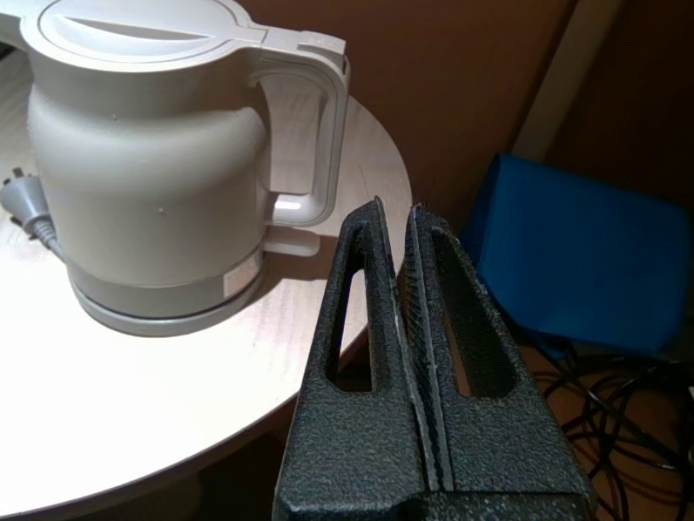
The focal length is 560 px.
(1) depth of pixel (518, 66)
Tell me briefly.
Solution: The depth is 0.741 m.
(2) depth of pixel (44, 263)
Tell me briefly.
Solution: The depth is 0.402 m.
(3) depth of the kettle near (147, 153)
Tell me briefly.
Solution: The depth is 0.265 m.
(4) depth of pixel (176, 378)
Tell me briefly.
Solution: The depth is 0.334 m.
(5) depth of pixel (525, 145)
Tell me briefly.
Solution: The depth is 0.812 m.
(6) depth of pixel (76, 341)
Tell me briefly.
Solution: The depth is 0.353 m.
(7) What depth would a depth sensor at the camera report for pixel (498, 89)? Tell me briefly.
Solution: Roughly 0.766 m.
